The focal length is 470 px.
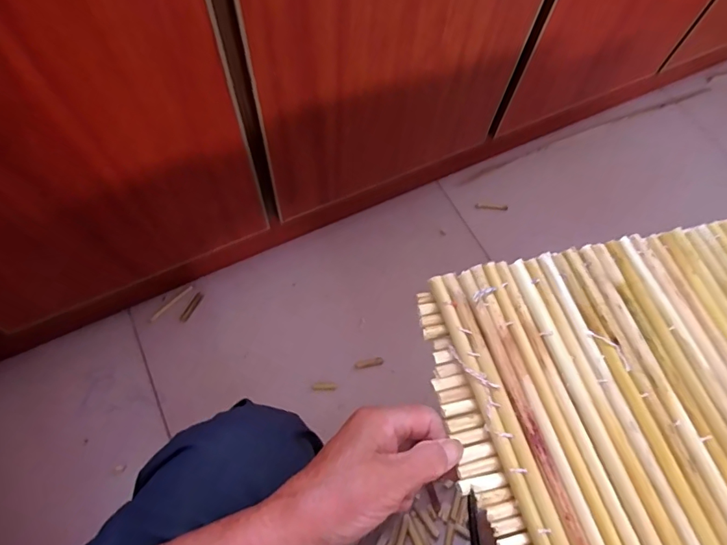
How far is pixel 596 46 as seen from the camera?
0.680 metres

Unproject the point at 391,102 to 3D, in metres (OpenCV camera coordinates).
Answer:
(0.035, -0.211, 0.578)

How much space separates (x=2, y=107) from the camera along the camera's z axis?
0.355m

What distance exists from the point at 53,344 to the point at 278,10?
0.660 metres

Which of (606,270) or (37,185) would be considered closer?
(606,270)

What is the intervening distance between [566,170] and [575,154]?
48mm

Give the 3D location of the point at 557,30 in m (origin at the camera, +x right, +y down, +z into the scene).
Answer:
(0.254, -0.317, 0.609)

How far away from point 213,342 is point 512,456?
1.948 feet

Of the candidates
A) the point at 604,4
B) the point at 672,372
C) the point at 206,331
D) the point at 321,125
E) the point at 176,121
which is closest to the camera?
the point at 672,372

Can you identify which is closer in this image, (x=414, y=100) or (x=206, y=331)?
(x=414, y=100)

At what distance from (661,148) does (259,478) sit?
39.19 inches

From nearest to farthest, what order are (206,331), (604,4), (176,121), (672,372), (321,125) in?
1. (672,372)
2. (176,121)
3. (321,125)
4. (604,4)
5. (206,331)

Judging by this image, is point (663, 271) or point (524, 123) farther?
point (524, 123)

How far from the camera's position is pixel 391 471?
0.253 metres

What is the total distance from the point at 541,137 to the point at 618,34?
0.256 meters

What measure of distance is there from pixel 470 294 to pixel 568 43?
0.512 metres

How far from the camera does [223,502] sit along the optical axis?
267 mm

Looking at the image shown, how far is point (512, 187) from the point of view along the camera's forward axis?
0.871 metres

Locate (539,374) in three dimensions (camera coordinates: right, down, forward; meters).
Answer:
(0.112, 0.065, 0.295)

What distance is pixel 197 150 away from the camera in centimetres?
47.7

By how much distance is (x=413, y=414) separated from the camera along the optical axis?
0.285 m

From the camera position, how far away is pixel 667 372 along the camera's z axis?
0.977 ft

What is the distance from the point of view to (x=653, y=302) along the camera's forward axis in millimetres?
317
